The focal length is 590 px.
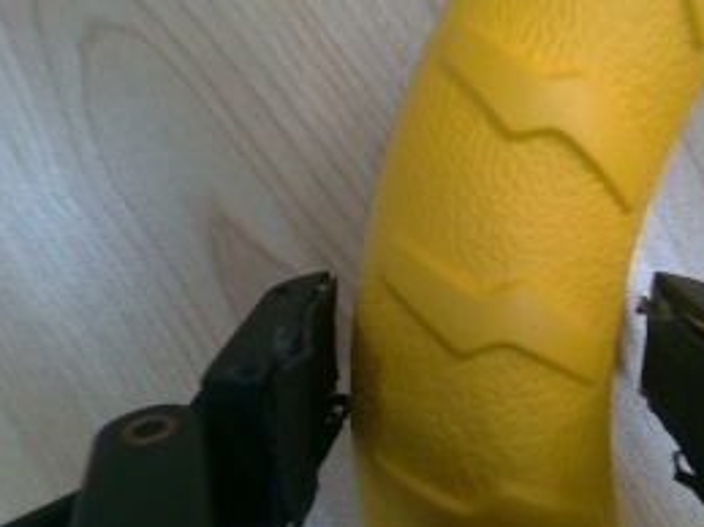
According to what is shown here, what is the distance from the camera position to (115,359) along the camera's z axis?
12.5 centimetres

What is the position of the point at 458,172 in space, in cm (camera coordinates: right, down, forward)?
(1.3, -1.1, 6.9)

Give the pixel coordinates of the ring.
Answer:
(531, 107)

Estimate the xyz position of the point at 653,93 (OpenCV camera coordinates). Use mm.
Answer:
(36, -20, 66)

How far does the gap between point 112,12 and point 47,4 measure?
12 mm

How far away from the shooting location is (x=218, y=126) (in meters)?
0.121

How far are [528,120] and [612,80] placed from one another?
11 mm

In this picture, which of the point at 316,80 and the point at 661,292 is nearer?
the point at 661,292

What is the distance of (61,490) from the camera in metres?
0.128

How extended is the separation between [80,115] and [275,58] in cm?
4.0

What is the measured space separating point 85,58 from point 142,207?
3.0 cm

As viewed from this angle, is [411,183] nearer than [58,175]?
Yes

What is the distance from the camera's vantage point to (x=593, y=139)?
2.56 inches

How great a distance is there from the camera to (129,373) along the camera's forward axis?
0.125m

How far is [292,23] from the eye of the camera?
4.66 inches

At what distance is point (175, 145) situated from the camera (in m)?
0.122

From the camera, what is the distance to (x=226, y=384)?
0.067 m
